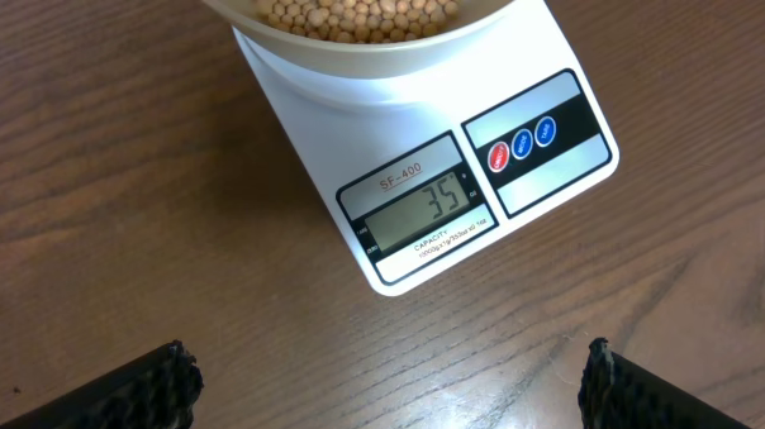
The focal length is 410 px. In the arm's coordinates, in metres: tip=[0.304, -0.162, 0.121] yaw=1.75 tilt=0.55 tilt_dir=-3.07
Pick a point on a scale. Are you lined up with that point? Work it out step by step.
Scale: pixel (447, 149)
Going straight down, the gripper lands at: (376, 314)
Error right in the picture ≈ 0.036 m
Error up in the picture ≈ 0.085 m
Picture right, in the arm's axes = (cos(yaw), sin(yaw)) = (cos(1.75), sin(1.75)) = (-0.178, 0.984)
Picture up, in the arm's axes = (-sin(yaw), cos(yaw)) = (-0.984, -0.178)
Move = error right × picture right + error up × picture up = 0.036 × (-0.178, 0.984) + 0.085 × (-0.984, -0.178) = (-0.090, 0.020) m
Goal = tip + move = (0.304, -0.162) + (-0.090, 0.020) = (0.214, -0.142) m
Distance to move = √((-0.090)² + 0.020²) = 0.092 m
Lined up (within 0.02 m)? 0.092 ≥ 0.02, so no
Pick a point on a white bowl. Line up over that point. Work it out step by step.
White bowl: pixel (348, 61)
Going straight down, the gripper lands at: (376, 314)
Error right in the picture ≈ -0.012 m
Error up in the picture ≈ 0.094 m
Picture right, in the arm's axes = (cos(yaw), sin(yaw)) = (cos(1.75), sin(1.75)) = (-0.178, 0.984)
Picture up, in the arm's axes = (-sin(yaw), cos(yaw)) = (-0.984, -0.178)
Move = error right × picture right + error up × picture up = -0.012 × (-0.178, 0.984) + 0.094 × (-0.984, -0.178) = (-0.090, -0.029) m
Goal = tip + move = (0.304, -0.162) + (-0.090, -0.029) = (0.214, -0.191) m
Distance to move = √((-0.090)² + (-0.029)²) = 0.095 m
Lined up to begin with (within 0.02 m)? 0.095 ≥ 0.02, so no
